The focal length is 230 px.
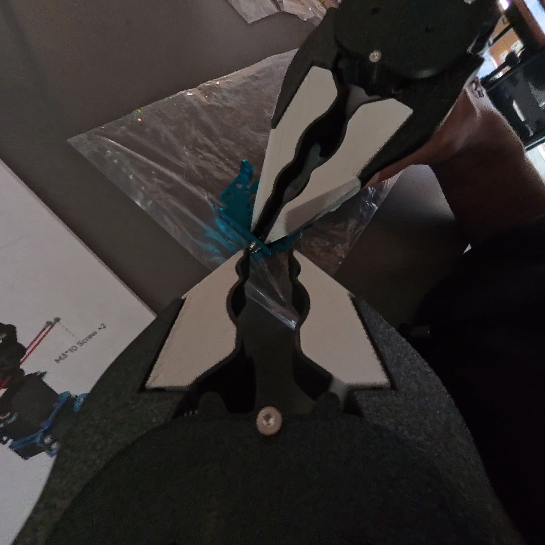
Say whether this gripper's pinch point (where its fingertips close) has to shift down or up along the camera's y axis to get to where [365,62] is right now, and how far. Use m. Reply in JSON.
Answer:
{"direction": "up", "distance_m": 0.097}

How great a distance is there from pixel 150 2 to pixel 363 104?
0.191 m

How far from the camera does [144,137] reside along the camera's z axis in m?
0.146

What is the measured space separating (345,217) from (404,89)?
10.2cm

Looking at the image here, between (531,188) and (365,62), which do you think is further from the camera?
(531,188)

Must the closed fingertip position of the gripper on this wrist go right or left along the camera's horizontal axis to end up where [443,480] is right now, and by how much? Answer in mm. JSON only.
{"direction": "right", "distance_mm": 32}

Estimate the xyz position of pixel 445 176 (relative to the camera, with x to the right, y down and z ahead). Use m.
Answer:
(0.181, -0.100, 0.239)

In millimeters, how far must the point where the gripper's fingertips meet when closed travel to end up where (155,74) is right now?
150

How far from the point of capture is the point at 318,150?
0.156 metres

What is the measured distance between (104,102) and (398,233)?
0.262 m

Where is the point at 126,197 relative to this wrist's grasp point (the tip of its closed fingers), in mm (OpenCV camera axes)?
(-85, -29, -20)

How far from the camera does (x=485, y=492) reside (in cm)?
4.5

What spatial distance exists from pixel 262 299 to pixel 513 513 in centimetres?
15.7

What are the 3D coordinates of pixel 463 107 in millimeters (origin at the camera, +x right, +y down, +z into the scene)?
(134, -116, 161)

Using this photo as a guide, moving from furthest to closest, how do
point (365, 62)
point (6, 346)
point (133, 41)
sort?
point (133, 41), point (365, 62), point (6, 346)

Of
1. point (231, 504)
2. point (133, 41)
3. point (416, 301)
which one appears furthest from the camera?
point (416, 301)

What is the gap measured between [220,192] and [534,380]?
21.5 centimetres

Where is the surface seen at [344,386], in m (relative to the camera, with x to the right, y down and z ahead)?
(0.020, 0.031, 0.063)

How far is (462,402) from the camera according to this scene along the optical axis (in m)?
0.144

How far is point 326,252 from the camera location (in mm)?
189

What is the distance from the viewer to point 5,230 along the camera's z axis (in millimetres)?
106

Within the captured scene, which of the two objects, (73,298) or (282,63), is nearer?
(73,298)

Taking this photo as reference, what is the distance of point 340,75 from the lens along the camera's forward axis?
0.441ft

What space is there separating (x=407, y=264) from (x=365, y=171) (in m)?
0.149

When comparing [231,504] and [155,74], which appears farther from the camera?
[155,74]

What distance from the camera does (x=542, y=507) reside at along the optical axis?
0.100 m

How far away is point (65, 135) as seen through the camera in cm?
12.7
